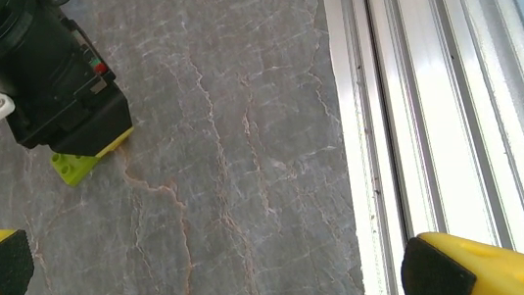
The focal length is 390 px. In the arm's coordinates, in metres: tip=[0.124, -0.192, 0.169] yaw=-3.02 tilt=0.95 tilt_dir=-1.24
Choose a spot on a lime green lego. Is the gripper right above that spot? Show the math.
Lime green lego: at (72, 169)
Where the gripper would land: (300, 279)
Error right in the picture ≈ -0.169 m
Error up in the picture ≈ 0.084 m
Picture right, in the arm's axes = (cos(yaw), sin(yaw)) = (cos(-3.02), sin(-3.02)) = (-0.993, -0.121)
Picture up, in the arm's axes = (-sin(yaw), cos(yaw)) = (0.121, -0.993)
Move = error right × picture right + error up × picture up = -0.169 × (-0.993, -0.121) + 0.084 × (0.121, -0.993) = (0.178, -0.063) m
New position = tip + move = (0.124, -0.192) + (0.178, -0.063) = (0.302, -0.255) m
Distance to move = √(0.178² + (-0.063)²) = 0.189 m
Lined up (within 0.02 m)? 0.189 ≥ 0.02, so no
